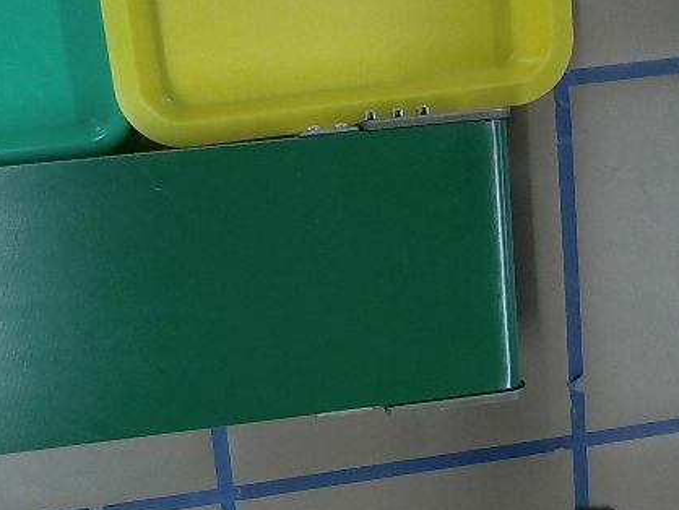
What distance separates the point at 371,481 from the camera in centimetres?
50.4

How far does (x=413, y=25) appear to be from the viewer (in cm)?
46.3

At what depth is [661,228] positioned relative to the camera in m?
0.51

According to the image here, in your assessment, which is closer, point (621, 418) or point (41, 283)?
point (41, 283)

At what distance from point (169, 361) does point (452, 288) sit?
0.517ft

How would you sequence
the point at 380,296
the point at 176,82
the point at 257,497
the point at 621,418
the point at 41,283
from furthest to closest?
the point at 621,418 > the point at 257,497 > the point at 176,82 > the point at 380,296 > the point at 41,283

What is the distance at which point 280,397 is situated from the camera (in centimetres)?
40.8

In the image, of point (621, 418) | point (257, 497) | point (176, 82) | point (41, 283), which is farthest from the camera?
point (621, 418)

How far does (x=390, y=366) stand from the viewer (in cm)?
41.7

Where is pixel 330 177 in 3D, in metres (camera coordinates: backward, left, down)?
(-0.398, 0.005, -0.041)

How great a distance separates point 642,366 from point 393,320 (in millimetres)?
210

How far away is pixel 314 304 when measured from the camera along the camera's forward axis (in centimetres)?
40.5

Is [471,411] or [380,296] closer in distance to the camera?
[380,296]

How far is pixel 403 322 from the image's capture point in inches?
16.36

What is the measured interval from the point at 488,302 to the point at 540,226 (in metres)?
0.10

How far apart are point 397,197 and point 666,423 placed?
0.27m

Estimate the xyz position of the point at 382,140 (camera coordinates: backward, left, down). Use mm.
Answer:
(-399, -22, -60)

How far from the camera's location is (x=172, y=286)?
15.39 inches

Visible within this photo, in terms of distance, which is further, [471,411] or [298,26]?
[471,411]

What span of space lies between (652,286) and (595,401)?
0.281ft

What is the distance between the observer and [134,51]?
41.0 centimetres

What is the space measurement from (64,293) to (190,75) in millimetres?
151

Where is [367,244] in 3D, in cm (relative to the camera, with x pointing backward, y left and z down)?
(-40.6, -1.5, -0.6)
